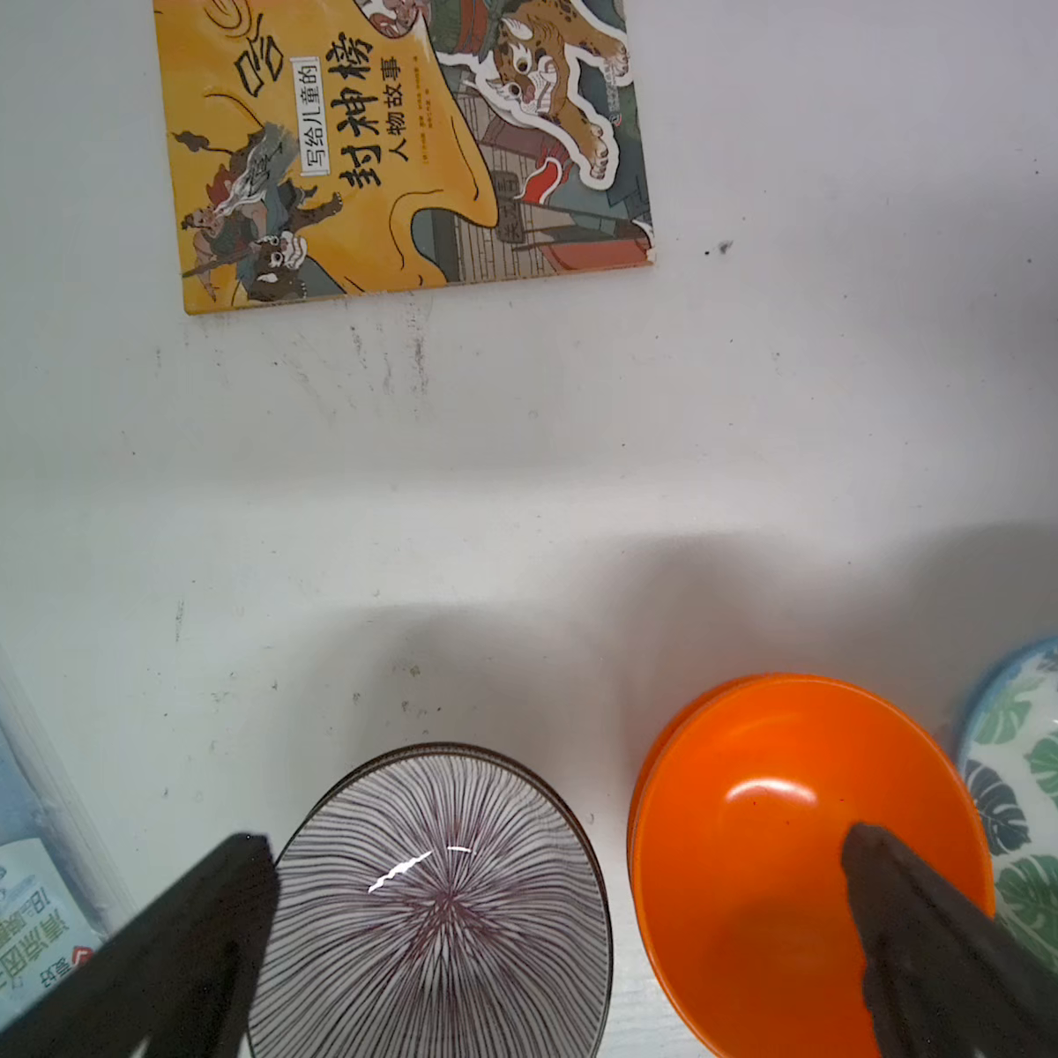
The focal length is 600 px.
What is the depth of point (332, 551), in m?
0.273
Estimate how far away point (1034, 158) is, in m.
0.311
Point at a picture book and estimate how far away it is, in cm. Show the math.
Location: (403, 145)
Opposite edges: (170, 157), (636, 108)
Apparent span = sqrt((636 - 170)^2 + (157 - 108)^2) = 469 px
Actual span: about 22.9 cm
Depth = focal length * actual span / apparent span = 600 * 22.9 / 469 = 29.3 cm
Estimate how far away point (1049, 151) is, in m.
0.312
